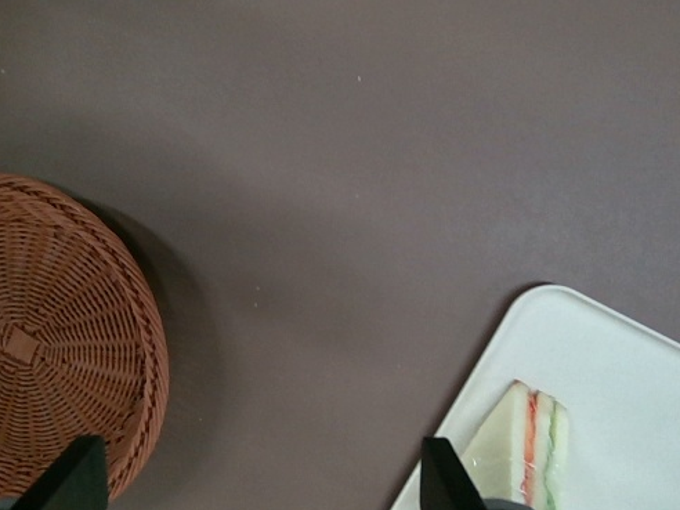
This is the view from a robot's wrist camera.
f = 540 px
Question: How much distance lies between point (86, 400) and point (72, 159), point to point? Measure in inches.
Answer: 8.1 in

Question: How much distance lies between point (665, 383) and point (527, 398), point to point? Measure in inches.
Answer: 4.0 in

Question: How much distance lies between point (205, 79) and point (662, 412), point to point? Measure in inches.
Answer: 17.3 in

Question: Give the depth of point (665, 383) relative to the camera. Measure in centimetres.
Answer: 41.6 cm

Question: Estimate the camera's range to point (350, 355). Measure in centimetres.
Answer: 43.8 cm

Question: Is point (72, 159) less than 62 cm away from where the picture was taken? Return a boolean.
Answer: true

